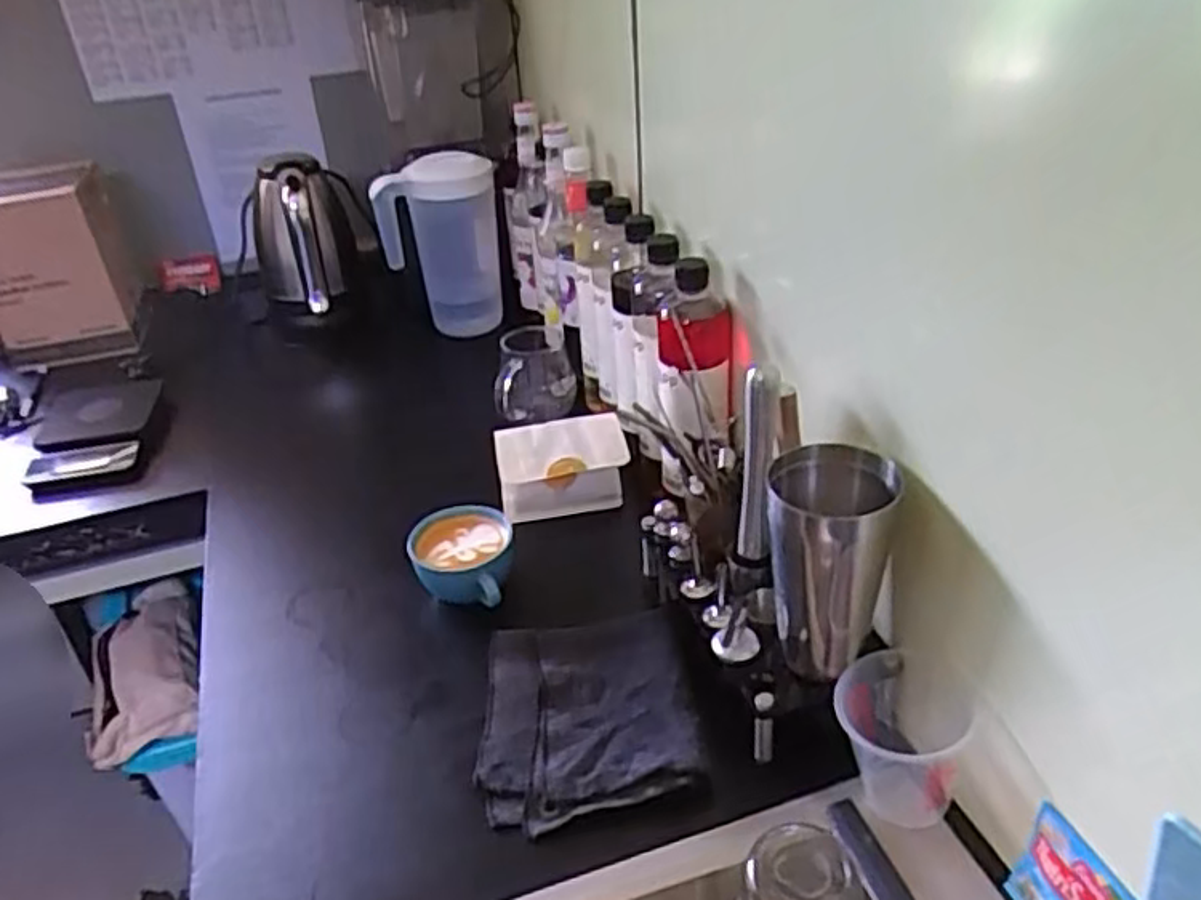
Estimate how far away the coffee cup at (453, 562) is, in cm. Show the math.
Opposite edges: (405, 549), (512, 549)
True size ≈ 10.1 cm
Apparent size = 512 - 405 = 107 px
Focal length ≈ 900 px
Distance from the camera = focal length × true size / apparent size = 900 × 10.1 / 107 = 85.0 cm
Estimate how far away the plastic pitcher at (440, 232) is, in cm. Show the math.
Opposite edges: (447, 150), (447, 337)
True size ≈ 26.8 cm
Apparent size = 337 - 150 = 187 px
Distance from the camera = focal length × true size / apparent size = 900 × 26.8 / 187 = 129.0 cm
